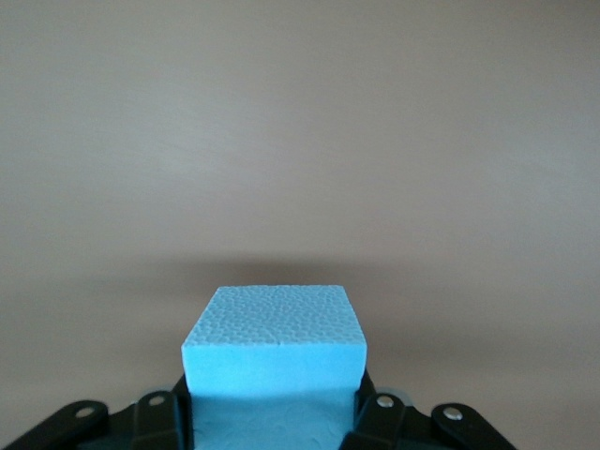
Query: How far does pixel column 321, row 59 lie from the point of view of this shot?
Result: 29.1 cm or so.
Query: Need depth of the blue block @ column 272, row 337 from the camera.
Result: 12.4 cm or so.
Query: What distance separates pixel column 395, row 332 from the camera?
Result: I'd say 32.3 cm.
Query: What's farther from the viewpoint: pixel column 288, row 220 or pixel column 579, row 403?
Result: I think pixel column 579, row 403.
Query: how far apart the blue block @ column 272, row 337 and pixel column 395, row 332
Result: Looks like 22.6 cm.
